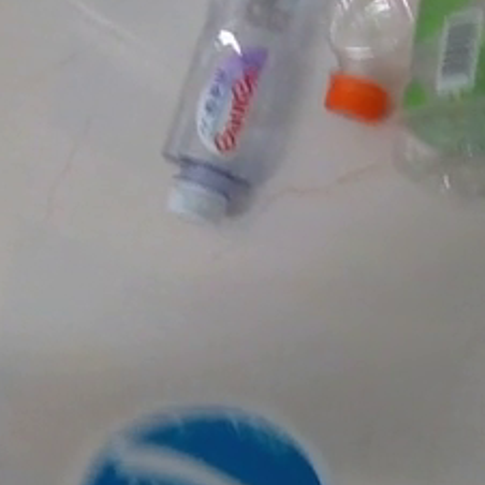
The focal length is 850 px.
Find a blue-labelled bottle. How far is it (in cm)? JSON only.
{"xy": [232, 110], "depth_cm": 44.7}
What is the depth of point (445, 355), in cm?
37.7
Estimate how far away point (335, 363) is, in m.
0.42
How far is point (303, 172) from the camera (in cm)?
46.2
